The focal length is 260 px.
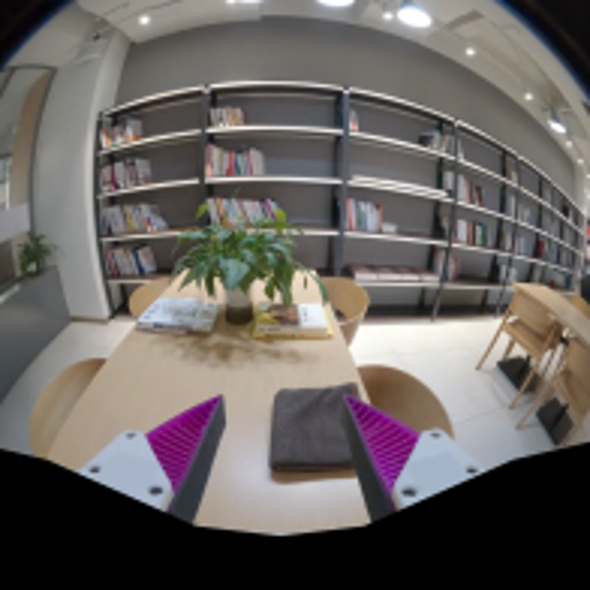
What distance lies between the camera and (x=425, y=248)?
2456 mm

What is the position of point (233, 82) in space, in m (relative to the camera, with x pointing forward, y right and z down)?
(1.471, -0.442, -1.630)

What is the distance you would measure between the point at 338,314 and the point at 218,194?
1.521 meters

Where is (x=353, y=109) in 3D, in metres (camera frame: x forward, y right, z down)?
(1.825, 0.534, -1.604)

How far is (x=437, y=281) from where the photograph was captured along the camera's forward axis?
89.81 inches

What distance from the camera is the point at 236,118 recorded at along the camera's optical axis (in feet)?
5.613

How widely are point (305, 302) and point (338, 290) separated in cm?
33.1

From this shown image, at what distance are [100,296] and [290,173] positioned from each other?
207.7cm

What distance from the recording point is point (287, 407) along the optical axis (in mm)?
460

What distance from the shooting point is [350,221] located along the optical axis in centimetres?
212.2

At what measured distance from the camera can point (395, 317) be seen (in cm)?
245.2

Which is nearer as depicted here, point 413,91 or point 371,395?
point 371,395

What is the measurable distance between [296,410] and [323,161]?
82.45 inches

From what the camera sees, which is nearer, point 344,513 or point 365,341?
point 344,513

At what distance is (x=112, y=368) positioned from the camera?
0.558 meters

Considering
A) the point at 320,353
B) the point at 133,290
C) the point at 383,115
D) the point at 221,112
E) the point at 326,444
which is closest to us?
the point at 326,444

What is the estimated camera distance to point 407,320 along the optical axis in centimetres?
245.6

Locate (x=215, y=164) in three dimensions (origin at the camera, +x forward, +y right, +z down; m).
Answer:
(1.803, -0.607, -1.023)

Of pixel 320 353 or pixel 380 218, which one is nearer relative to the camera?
pixel 320 353

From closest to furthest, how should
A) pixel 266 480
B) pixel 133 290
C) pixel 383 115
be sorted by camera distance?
pixel 266 480 < pixel 383 115 < pixel 133 290

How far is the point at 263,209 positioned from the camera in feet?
6.833

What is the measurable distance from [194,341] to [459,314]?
2.800 meters

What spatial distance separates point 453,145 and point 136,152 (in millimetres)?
2875
